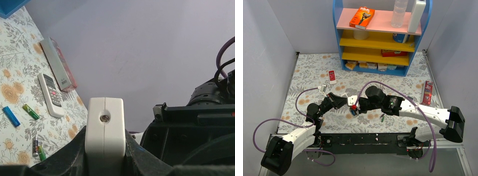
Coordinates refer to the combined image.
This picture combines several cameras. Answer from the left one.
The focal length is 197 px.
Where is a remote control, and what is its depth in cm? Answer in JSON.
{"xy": [105, 151], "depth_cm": 9.1}
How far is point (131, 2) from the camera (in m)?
0.711
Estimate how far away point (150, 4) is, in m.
0.704
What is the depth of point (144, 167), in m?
0.075
